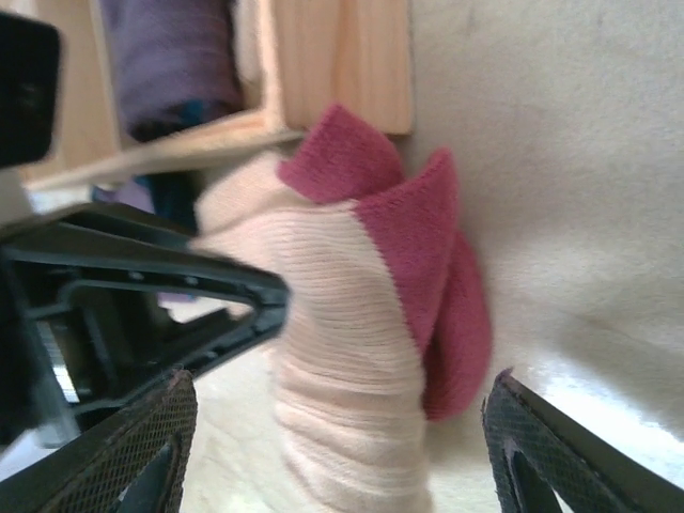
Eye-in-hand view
What is the true 3D distance from the spot at (x=183, y=180) to the spot at (x=265, y=382)? Reply in plain English. -> A string stretched from the spot at (x=183, y=180) to the spot at (x=265, y=382) would measure 11.8 cm.
Calculate the distance from the spot at (x=585, y=216) to the spot at (x=17, y=242). Reply in plain English. -> The real-world distance between the spot at (x=585, y=216) and the spot at (x=17, y=242) is approximately 14.7 cm.
distance the spot at (x=467, y=463) and the spot at (x=81, y=110)
Reply in plain English. -> The straight-line distance between the spot at (x=467, y=463) and the spot at (x=81, y=110) is 30.7 cm.
The spot at (x=257, y=229) and the spot at (x=265, y=382): how much farther off is the second one? Reply in plain English. -> Relative to the camera, the spot at (x=265, y=382) is deeper than the spot at (x=257, y=229) by 10.1 cm.
From where this photo was taken, how far away is the spot at (x=467, y=463)? Reply in plain English. -> The image puts the spot at (x=467, y=463) at a depth of 13.2 cm.
What depth does the camera see the spot at (x=17, y=242) at? Reply in plain English. -> Seen from the camera, the spot at (x=17, y=242) lies at a depth of 11.6 cm.
Who's farther from the camera here, the spot at (x=183, y=180) or the spot at (x=81, y=110)? Reply in plain English. -> Given the spot at (x=183, y=180) and the spot at (x=81, y=110), the farther one from the lens is the spot at (x=81, y=110).
